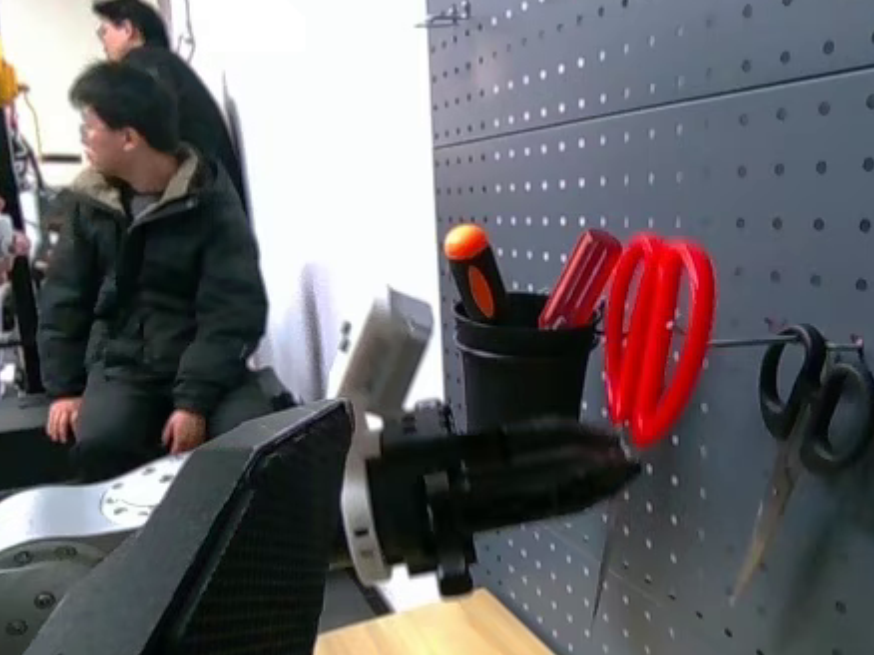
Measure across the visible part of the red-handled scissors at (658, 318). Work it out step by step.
Real size ~ 7.6 cm
Edges: (638, 444), (672, 241)
Size in pixels = sqrt((672 - 638)**2 + (444 - 241)**2) = 206 px
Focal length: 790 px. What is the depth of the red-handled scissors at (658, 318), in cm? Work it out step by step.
Depth = focal length * real size / size in pixels = 790 * 7.6 / 206 = 29.1 cm
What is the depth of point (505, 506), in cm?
30.7
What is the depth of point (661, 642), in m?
0.492
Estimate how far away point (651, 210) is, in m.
0.437
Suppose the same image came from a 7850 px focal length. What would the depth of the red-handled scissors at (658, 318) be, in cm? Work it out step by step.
Depth = focal length * real size / size in pixels = 7850 * 7.6 / 206 = 289.6 cm
